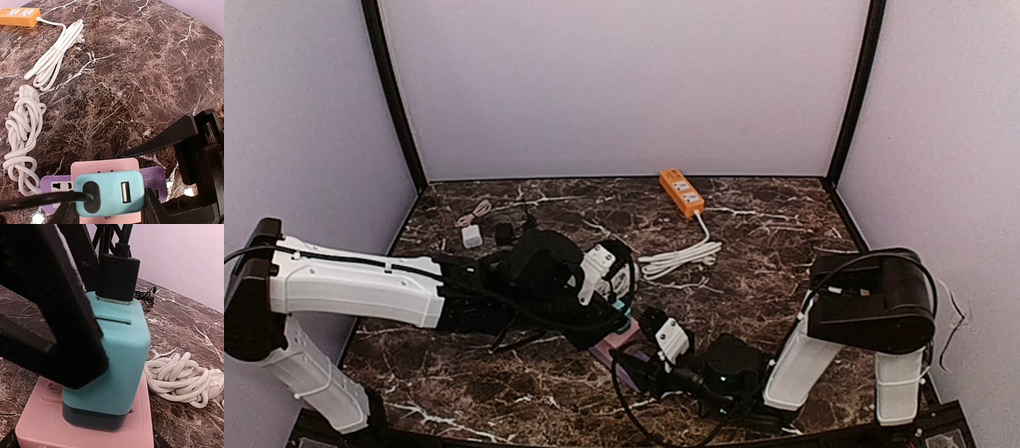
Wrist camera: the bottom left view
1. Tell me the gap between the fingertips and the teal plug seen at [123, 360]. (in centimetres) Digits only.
5.5
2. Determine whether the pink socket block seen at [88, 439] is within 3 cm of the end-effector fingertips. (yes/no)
Yes.
